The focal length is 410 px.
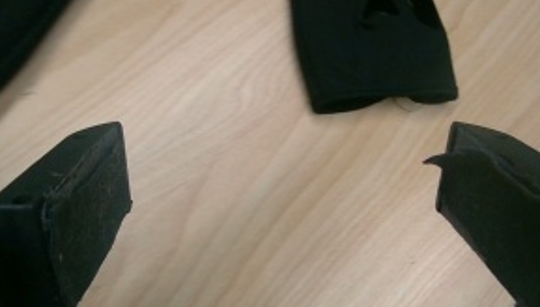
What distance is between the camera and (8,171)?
19.5cm

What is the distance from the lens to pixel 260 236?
0.202 metres

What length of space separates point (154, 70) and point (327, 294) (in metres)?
0.154

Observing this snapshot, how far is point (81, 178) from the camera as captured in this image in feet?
0.256

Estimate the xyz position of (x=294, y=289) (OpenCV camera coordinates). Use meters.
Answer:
(0.012, 0.065, 0.195)

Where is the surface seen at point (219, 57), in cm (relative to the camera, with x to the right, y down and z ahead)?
(-3.0, -5.7, 24.2)

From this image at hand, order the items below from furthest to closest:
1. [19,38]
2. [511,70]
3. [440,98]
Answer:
[511,70]
[440,98]
[19,38]

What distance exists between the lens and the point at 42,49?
0.740 ft

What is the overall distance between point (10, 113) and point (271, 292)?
0.535 feet

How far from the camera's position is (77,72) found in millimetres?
223

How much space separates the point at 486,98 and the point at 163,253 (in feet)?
0.712

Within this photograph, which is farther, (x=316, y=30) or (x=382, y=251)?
(x=316, y=30)

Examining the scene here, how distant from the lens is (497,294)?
210 mm

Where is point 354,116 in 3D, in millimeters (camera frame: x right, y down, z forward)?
(49, -21, 239)

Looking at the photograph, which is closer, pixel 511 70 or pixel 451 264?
pixel 451 264

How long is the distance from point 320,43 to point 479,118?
109 millimetres

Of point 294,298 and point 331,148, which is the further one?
point 331,148

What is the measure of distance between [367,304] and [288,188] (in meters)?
0.069

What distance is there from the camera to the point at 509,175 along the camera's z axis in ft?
0.256

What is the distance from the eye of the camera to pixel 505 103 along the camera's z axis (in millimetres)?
261

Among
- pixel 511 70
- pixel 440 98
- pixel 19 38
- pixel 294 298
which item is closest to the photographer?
pixel 294 298

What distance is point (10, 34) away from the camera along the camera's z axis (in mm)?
211

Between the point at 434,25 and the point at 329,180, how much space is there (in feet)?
0.409
